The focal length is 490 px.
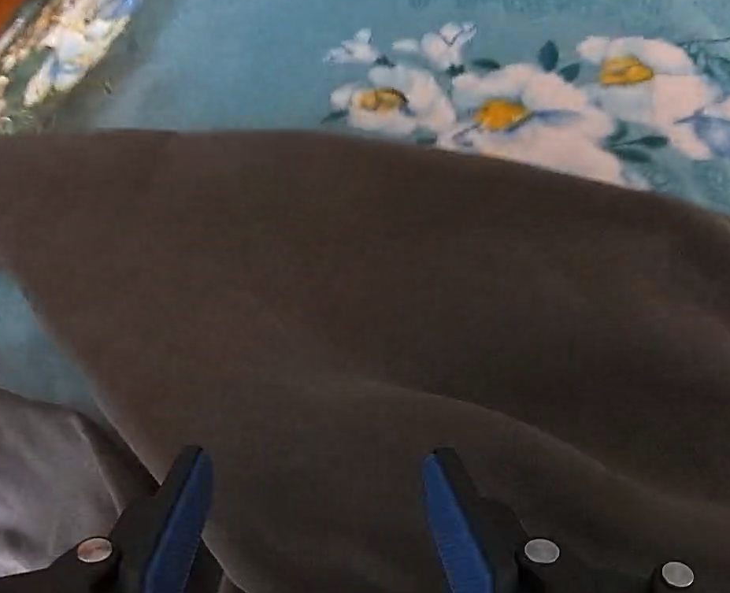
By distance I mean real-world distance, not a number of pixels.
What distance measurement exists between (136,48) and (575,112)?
368 millimetres

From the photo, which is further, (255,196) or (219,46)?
(219,46)

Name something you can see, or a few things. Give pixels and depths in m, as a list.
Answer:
- floral teal blanket [303, 4]: 0.300 m

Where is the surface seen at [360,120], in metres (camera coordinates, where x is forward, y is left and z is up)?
(0.249, 0.001, 0.095)

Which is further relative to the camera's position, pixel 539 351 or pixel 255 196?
pixel 255 196

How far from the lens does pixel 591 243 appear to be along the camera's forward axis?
175mm

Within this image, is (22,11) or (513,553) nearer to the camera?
(513,553)

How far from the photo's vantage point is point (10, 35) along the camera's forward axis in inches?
20.55

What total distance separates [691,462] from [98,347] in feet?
0.786

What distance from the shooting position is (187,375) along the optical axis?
0.578ft

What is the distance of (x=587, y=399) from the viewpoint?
15.7 cm

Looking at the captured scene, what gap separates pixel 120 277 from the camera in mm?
201

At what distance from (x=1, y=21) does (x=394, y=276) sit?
877mm

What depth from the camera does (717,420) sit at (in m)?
0.138

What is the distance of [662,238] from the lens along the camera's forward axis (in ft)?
0.548

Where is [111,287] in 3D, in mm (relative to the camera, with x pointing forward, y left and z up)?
(199, 114, 5)

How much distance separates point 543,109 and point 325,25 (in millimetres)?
157

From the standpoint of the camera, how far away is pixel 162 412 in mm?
168
